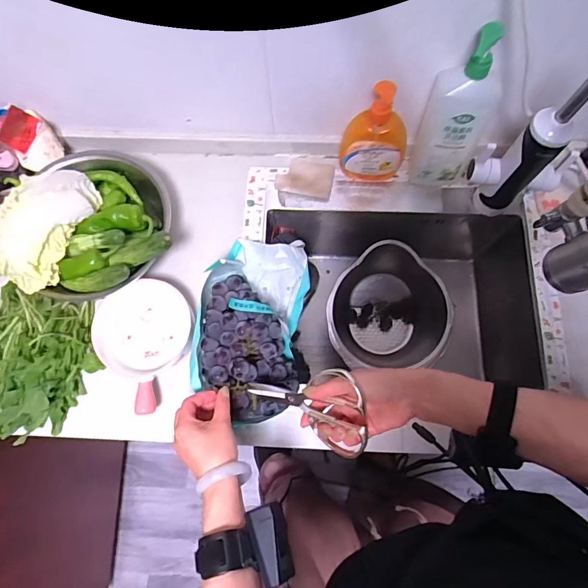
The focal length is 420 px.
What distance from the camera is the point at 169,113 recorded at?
723 mm

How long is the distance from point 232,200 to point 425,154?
335mm

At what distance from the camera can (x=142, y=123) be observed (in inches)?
29.04

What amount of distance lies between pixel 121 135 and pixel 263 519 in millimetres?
675

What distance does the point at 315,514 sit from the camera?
686 millimetres

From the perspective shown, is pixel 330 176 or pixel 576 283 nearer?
pixel 576 283

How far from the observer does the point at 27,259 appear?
0.591 metres

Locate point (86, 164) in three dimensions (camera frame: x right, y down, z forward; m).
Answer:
(-0.349, -0.217, 0.698)

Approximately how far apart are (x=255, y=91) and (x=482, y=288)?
1.867 feet

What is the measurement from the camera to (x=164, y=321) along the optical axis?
68.1 cm

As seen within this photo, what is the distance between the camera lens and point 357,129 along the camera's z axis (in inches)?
25.95

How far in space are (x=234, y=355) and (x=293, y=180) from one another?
336 mm

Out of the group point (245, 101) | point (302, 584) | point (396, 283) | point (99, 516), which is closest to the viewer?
point (302, 584)

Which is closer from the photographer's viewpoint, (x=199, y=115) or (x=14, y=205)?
(x=14, y=205)

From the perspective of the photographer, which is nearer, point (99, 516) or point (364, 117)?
point (364, 117)

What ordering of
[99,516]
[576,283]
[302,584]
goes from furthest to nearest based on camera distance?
[99,516], [302,584], [576,283]

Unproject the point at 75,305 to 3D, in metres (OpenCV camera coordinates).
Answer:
(-0.359, 0.018, 0.682)

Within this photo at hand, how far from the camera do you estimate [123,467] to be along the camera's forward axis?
129.0 cm

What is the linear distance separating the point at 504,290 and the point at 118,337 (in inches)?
26.64

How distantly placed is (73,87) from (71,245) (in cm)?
28.6

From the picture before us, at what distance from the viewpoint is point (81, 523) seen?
1070 mm

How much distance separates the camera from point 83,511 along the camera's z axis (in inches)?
42.56

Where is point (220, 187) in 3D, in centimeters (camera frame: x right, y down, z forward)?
(-13.4, -19.3, 75.4)
